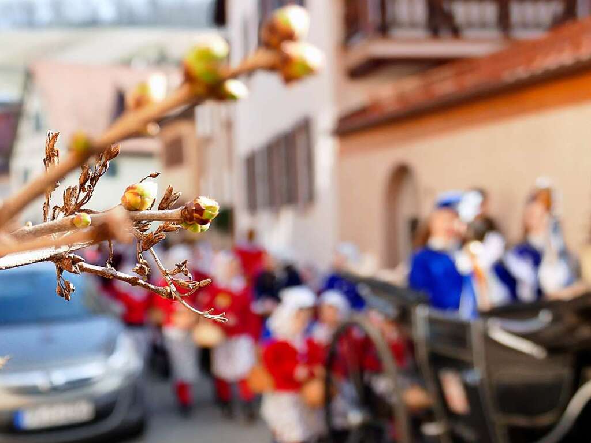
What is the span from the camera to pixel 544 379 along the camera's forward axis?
12.0ft

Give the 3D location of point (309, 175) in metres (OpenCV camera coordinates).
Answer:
(0.18, -0.60, 12.45)

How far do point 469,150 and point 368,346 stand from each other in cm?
292

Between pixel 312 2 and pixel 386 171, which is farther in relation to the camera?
pixel 312 2

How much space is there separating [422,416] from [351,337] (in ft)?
2.02

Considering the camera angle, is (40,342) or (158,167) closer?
(158,167)

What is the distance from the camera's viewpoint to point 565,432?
3573mm

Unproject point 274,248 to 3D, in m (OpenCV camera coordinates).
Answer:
(-0.28, 0.36, 12.62)

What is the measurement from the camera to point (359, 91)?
37.3 ft

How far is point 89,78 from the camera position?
9.07 metres

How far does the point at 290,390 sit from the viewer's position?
18.7 feet

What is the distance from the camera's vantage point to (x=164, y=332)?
837 centimetres

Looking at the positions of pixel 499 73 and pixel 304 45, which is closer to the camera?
pixel 304 45

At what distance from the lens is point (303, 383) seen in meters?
5.71

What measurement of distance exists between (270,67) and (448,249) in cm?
468

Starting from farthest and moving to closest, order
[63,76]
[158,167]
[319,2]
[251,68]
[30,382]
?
[63,76] → [319,2] → [30,382] → [158,167] → [251,68]

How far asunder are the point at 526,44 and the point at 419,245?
2.89m

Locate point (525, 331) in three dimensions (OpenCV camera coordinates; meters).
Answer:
(0.90, 0.43, 3.70)

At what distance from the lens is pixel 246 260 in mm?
10953

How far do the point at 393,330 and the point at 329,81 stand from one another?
620 centimetres

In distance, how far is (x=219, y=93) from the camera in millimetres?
495

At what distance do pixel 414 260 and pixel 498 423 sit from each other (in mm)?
1429

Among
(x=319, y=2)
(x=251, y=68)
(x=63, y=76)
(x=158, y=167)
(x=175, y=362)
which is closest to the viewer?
(x=251, y=68)
